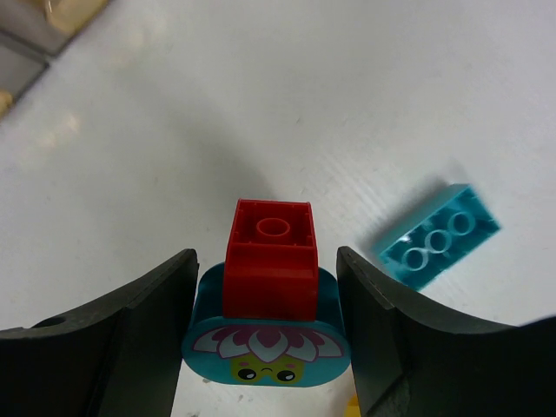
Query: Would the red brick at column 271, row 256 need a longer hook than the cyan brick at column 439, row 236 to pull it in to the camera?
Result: no
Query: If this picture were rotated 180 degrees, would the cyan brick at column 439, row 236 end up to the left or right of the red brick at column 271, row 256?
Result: left
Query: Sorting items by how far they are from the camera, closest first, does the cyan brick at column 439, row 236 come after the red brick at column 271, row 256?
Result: yes
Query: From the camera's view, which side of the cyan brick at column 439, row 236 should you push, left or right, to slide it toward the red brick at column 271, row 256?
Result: right
